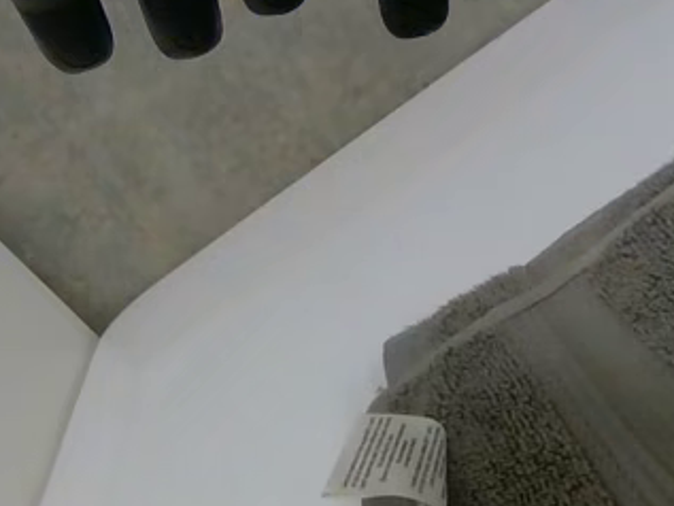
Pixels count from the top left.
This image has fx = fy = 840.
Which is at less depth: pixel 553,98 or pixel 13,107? pixel 553,98
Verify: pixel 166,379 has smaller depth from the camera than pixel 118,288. yes
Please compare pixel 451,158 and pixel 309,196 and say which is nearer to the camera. pixel 451,158
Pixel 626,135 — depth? 0.385 m
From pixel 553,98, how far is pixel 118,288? 0.395 m
